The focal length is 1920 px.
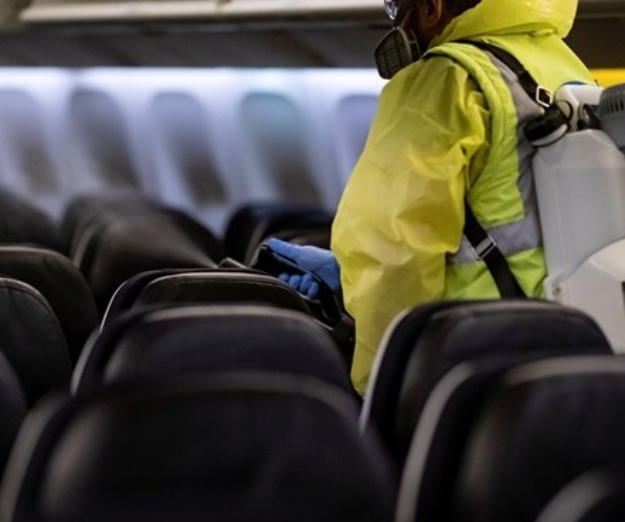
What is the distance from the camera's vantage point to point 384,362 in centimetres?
408

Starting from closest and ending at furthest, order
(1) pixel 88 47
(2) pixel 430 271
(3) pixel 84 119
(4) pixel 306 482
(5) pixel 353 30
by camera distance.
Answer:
1. (4) pixel 306 482
2. (2) pixel 430 271
3. (5) pixel 353 30
4. (1) pixel 88 47
5. (3) pixel 84 119

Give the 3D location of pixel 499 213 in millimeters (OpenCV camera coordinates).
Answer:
(500, -127, 5130)

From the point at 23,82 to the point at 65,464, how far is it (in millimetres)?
16893

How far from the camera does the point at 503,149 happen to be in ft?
16.7

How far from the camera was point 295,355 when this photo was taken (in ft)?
12.7

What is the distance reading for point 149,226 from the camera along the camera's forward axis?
11.8 meters

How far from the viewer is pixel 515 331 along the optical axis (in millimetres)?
4030

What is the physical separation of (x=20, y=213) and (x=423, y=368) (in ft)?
33.3

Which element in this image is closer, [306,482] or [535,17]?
[306,482]

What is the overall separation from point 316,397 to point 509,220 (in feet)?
7.55

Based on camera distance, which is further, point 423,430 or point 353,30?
point 353,30

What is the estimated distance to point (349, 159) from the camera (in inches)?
613

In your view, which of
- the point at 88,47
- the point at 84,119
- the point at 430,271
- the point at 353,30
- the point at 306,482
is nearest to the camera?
the point at 306,482

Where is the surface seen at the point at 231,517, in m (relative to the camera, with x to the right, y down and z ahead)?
(-0.09, 0.29, 2.18)

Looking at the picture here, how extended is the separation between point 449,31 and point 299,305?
3.04 ft

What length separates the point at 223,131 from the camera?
1704 centimetres

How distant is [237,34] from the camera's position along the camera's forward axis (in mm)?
13877

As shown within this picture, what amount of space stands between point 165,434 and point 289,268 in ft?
11.2

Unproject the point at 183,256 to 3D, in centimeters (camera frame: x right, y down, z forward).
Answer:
(-85, -3, 1262)

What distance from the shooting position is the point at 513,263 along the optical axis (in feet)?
16.9

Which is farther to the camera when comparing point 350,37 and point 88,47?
point 88,47

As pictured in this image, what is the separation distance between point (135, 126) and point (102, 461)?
15.4 m
